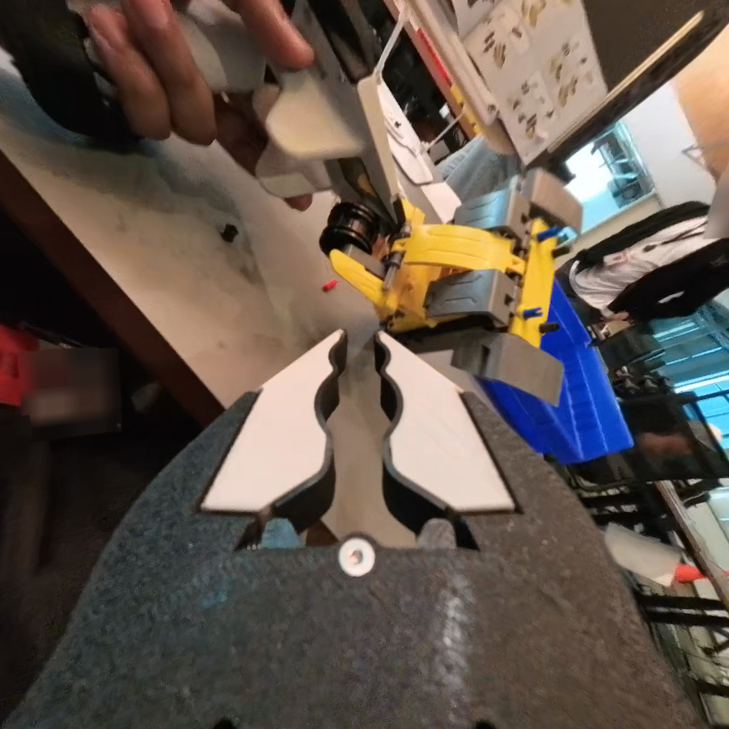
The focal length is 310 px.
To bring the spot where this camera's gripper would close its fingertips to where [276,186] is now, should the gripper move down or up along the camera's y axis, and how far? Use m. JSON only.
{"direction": "up", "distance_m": 0.085}

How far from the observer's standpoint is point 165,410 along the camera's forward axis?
0.645 ft

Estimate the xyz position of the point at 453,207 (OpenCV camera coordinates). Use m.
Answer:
(0.187, -0.330, 0.644)

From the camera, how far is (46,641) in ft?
0.426

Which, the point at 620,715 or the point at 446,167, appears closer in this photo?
the point at 620,715

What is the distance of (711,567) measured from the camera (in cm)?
197.2

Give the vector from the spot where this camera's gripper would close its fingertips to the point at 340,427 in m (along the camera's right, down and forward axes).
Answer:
(-0.015, 0.053, 0.036)

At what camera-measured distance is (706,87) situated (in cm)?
445.7

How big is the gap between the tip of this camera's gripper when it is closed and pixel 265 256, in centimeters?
10.1

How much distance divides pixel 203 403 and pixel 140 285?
6.1 centimetres

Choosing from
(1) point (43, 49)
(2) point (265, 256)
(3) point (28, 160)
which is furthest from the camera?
(2) point (265, 256)

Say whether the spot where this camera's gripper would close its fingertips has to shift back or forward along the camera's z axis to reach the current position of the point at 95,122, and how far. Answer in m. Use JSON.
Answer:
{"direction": "back", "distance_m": 0.020}

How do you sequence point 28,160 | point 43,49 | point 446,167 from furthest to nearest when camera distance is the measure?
point 446,167 > point 28,160 > point 43,49

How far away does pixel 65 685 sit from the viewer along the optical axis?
0.138 feet

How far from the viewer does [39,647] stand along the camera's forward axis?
0.418 feet

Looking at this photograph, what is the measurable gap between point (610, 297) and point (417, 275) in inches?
88.79

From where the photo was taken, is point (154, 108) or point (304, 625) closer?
point (304, 625)

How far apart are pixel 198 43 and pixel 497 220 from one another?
0.506ft

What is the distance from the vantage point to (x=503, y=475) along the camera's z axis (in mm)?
71

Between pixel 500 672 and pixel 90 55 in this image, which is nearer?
pixel 500 672

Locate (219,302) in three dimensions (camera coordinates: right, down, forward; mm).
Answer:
(-78, -33, 165)

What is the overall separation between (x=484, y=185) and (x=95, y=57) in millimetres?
1597

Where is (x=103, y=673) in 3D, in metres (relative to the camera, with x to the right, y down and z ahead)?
(-0.035, 0.041, 0.040)

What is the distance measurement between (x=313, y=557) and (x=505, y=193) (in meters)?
0.181

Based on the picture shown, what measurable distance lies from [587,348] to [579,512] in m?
0.591

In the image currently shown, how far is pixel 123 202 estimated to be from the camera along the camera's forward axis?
0.491 ft

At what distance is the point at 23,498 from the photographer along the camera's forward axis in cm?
14.9
